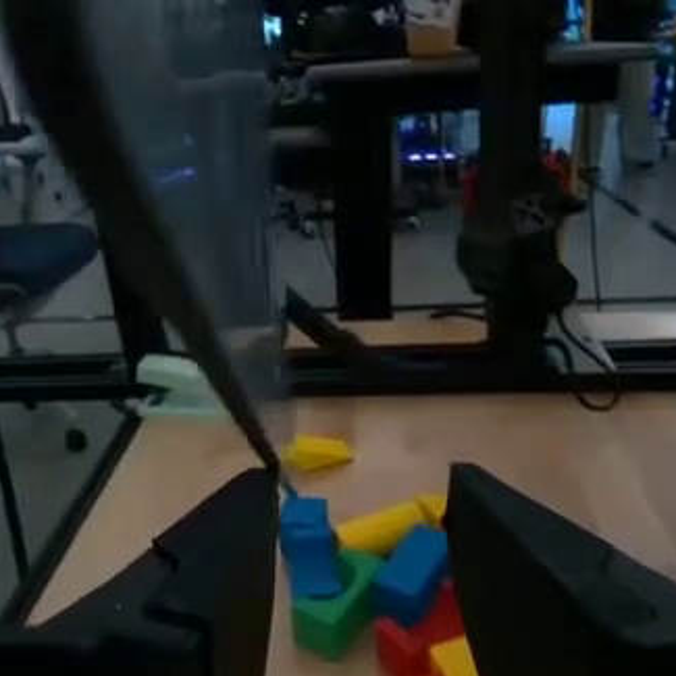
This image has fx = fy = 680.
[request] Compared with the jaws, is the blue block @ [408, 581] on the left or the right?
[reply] right
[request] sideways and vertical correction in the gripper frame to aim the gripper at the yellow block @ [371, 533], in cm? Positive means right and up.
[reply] (4.4, -19.5)
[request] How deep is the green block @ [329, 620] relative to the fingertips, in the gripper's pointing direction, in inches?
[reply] 8.1
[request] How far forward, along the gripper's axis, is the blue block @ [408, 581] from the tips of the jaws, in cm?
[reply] 22.8
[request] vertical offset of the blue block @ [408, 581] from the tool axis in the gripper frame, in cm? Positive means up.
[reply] -19.2
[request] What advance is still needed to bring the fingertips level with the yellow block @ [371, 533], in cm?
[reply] 28.3
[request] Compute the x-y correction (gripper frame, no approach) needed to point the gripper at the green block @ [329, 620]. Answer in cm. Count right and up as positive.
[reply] (1.3, -20.2)
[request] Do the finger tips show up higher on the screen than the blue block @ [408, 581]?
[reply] yes
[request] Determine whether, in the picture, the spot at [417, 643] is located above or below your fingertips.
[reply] below
